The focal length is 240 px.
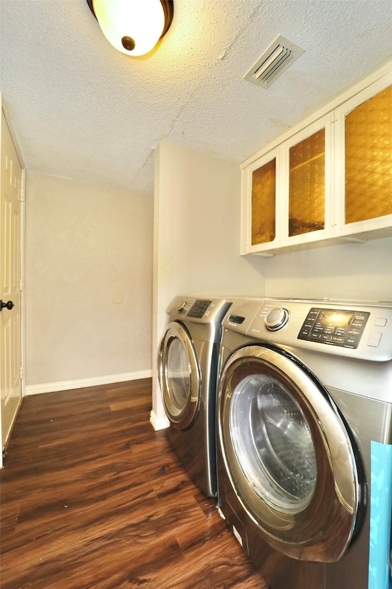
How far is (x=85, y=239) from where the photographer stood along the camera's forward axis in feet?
8.41

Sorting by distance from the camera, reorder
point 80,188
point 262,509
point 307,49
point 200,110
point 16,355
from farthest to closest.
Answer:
point 80,188 > point 16,355 > point 200,110 > point 307,49 > point 262,509

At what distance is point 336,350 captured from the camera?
62 cm

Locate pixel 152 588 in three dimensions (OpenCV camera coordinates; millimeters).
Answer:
(-157, 1054, 844)

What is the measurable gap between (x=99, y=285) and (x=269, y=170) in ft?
6.72

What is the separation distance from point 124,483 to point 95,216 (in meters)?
2.41

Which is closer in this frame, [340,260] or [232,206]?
[340,260]

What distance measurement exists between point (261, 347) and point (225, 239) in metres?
1.47

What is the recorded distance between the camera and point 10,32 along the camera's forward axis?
41.2 inches

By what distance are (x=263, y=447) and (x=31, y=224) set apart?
269 cm

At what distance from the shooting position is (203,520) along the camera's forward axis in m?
1.10

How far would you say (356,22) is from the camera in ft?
3.29

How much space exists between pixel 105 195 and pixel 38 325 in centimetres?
156

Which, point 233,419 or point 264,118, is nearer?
point 233,419

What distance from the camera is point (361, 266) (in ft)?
5.16

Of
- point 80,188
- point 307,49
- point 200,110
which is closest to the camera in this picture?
point 307,49

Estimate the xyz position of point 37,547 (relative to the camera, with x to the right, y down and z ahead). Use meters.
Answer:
(-0.66, 1.05, 0.98)

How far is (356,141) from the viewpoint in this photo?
133cm

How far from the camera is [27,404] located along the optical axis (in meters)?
2.16

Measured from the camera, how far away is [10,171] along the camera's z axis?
5.79 ft

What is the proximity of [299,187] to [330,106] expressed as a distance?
46 cm

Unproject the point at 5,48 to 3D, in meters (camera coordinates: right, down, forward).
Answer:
(-0.91, -1.17, 1.12)

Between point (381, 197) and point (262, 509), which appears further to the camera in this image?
point (381, 197)
